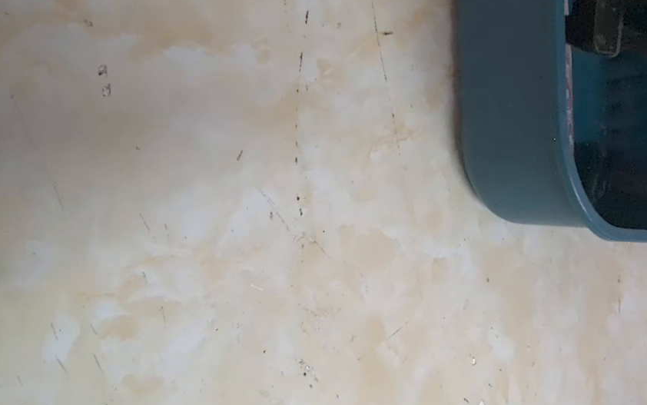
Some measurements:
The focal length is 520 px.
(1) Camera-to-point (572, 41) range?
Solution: Estimated at 215 mm.
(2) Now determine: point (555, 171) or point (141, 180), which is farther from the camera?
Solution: Point (555, 171), it's more distant.
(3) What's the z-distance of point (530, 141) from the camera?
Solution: Roughly 212 mm.
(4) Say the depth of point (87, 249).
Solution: I'd say 158 mm.
